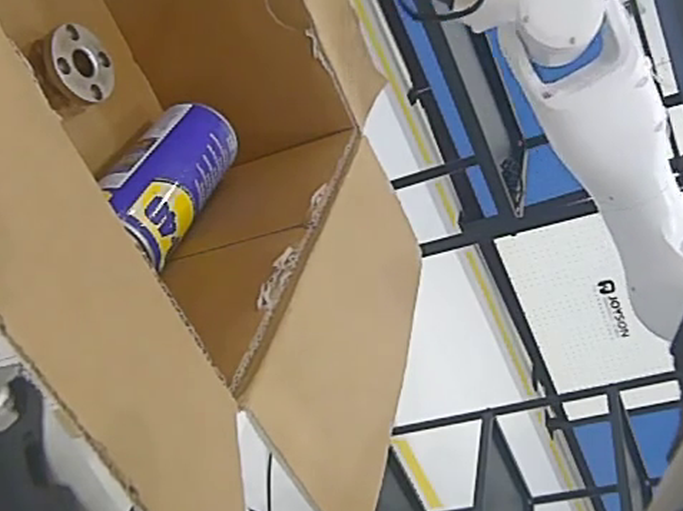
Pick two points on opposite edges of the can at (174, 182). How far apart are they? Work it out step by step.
True size ≈ 6.0 cm
Edge pixels: (130, 153), (207, 205)
Size in the image = √((207 - 130)² + (205 - 153)²) = 93 px
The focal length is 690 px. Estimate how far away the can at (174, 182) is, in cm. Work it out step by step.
Distance from the camera = focal length × true size / size in the image = 690 × 6.0 / 93 = 44.5 cm
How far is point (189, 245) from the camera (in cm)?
46.4
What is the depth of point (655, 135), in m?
0.63
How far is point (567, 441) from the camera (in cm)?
363.1
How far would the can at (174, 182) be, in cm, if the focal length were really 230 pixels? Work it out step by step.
Distance from the camera = focal length × true size / size in the image = 230 × 6.0 / 93 = 14.8 cm
